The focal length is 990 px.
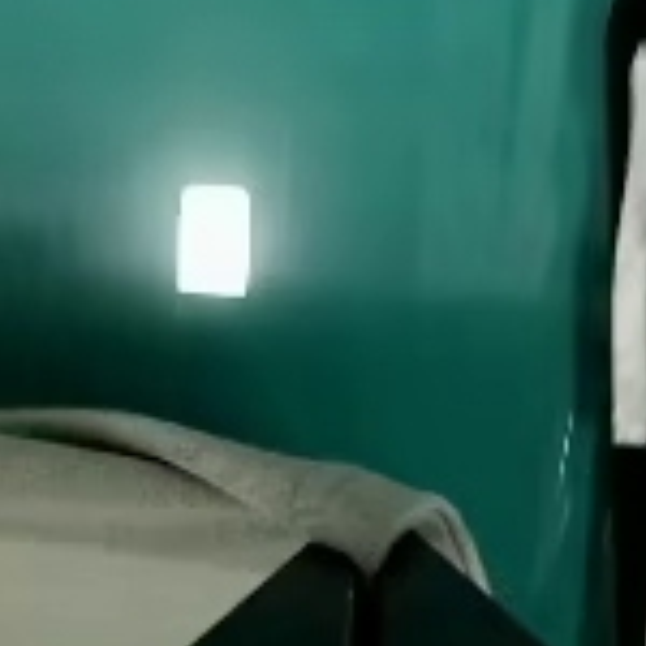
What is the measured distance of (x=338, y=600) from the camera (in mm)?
127

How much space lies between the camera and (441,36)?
446mm

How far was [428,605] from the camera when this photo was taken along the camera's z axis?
0.124 m

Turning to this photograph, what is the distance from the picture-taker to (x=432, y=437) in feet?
1.469

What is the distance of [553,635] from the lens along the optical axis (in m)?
0.452

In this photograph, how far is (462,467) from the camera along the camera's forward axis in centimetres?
44.8

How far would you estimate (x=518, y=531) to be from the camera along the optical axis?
17.66 inches

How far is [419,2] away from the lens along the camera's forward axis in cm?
44.7

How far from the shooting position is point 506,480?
0.448m
